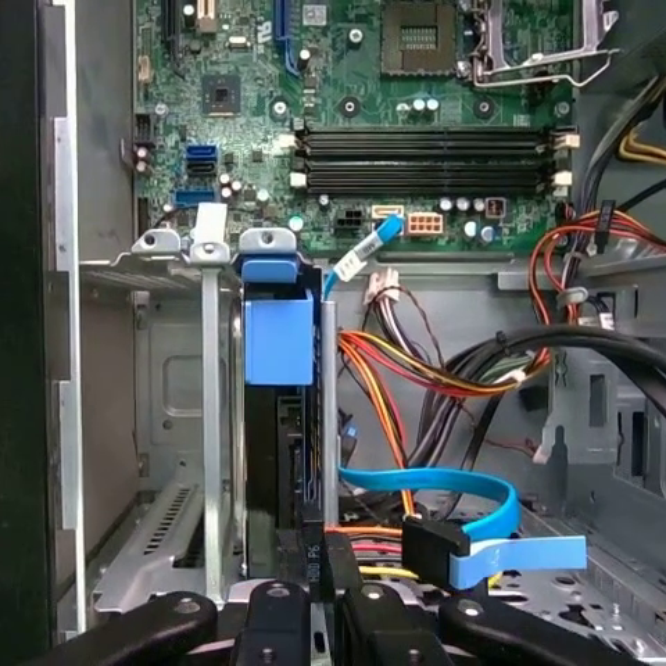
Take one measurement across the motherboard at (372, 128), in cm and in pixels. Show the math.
Physical size: about 22.8 cm
Endpoints: (133, 128), (558, 128)
Size in the image = 558 - 133 = 425 px
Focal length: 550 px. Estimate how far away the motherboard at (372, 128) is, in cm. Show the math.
Depth = focal length * physical size / size in the image = 550 * 22.8 / 425 = 29.5 cm
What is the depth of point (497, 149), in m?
0.298
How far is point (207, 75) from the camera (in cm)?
30.3
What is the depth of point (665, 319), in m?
0.232
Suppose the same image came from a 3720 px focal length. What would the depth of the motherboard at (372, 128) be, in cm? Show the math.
Depth = focal length * physical size / size in the image = 3720 * 22.8 / 425 = 199.6 cm
